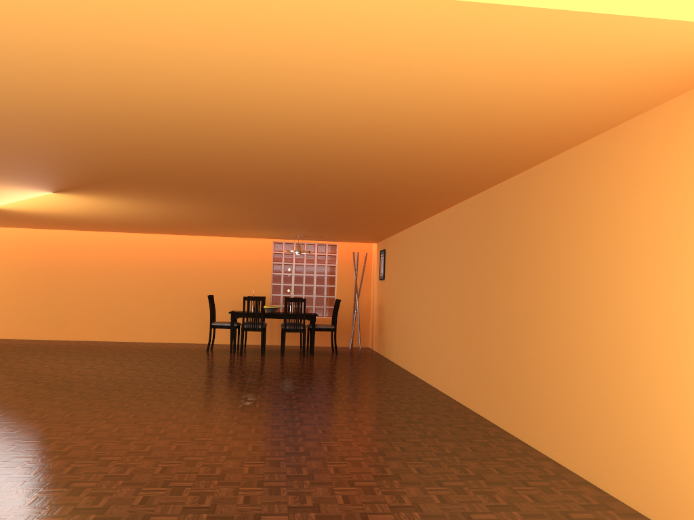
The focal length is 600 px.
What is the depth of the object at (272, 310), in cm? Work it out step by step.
Endpoints: (264, 309), (280, 309)
True size ~ 23.4 cm
Apparent size = 280 - 264 = 16 px
Depth = focal length * true size / apparent size = 600 * 23.4 / 16 = 877.5 cm
